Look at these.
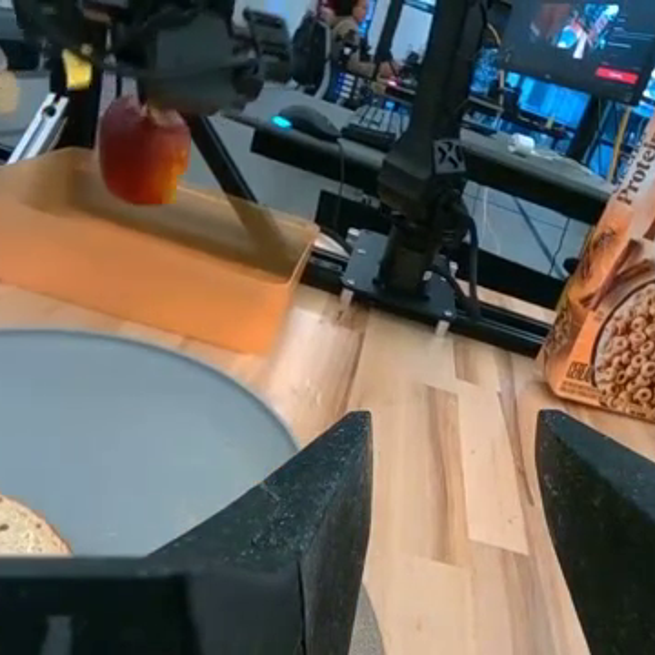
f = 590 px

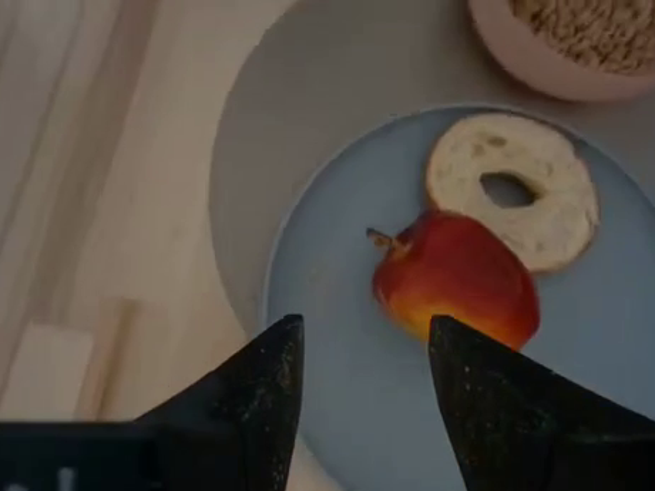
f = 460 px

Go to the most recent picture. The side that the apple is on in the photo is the right.
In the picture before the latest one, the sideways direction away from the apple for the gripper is right.
